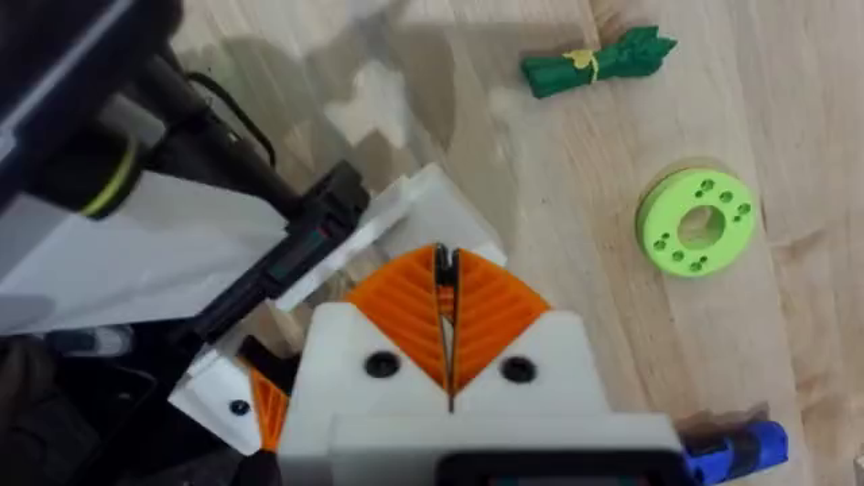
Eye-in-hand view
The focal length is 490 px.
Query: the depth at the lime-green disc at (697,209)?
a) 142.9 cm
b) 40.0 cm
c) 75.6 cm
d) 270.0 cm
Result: b
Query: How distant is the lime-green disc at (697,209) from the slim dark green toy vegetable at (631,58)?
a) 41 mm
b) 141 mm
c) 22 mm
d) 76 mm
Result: b
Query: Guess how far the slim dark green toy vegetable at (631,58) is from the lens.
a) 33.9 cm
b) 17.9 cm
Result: a
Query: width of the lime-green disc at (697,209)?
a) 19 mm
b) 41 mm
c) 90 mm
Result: c
